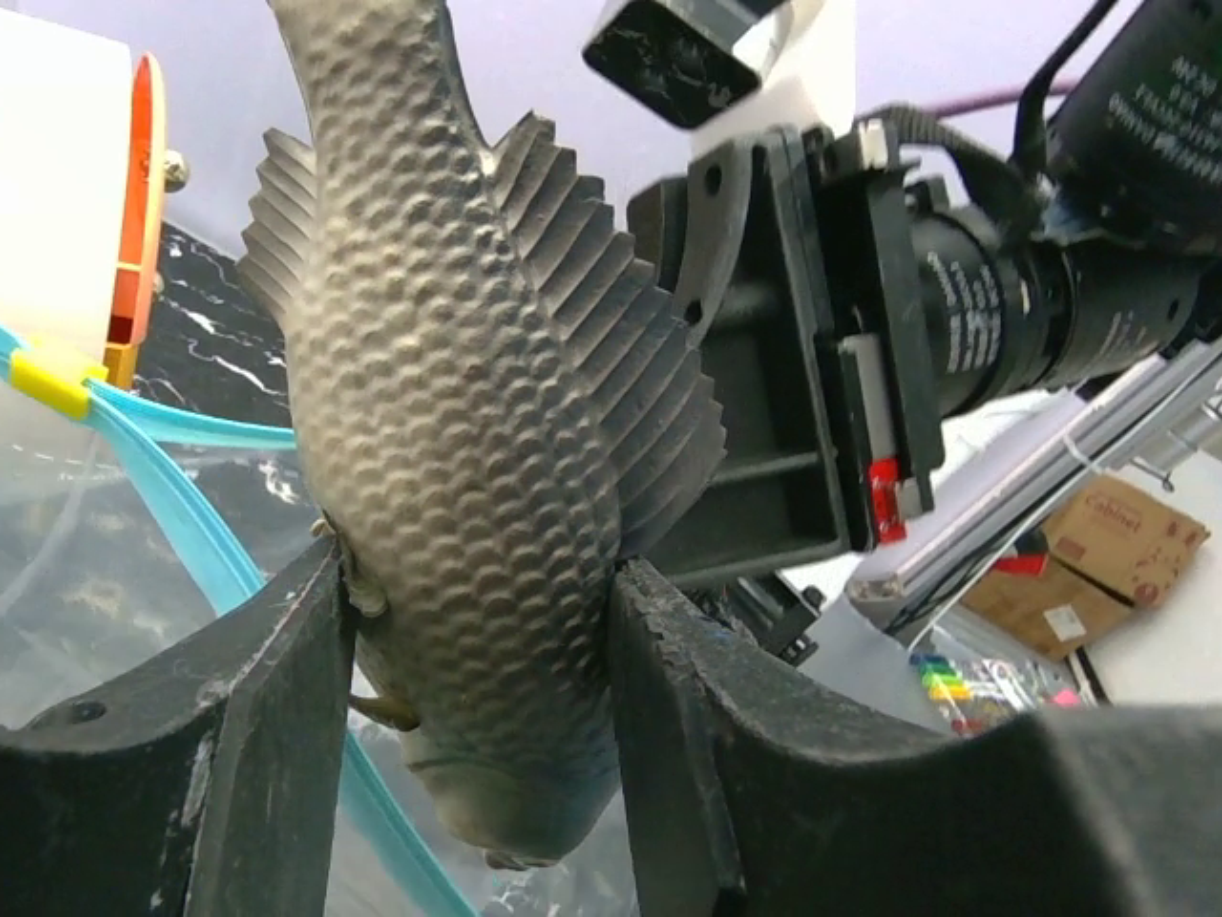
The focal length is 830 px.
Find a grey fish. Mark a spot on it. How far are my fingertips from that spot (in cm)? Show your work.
Where the fingertips would meet: pixel (482, 570), depth ≈ 14.9 cm
Grey fish: pixel (510, 430), depth ≈ 11.8 cm
Forward = object depth - fingertip depth = 11.8 - 14.9 = -3.1 cm
Right of the fingertips ≈ 0.4 cm
Down from the fingertips ≈ -2.4 cm
Straight-line distance = √(forward² + right² + down²) = √((-3.1)² + 0.4² + (-2.4)²) = 3.9 cm
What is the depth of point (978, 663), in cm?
82.7
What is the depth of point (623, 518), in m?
0.126
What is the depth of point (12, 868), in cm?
3.0
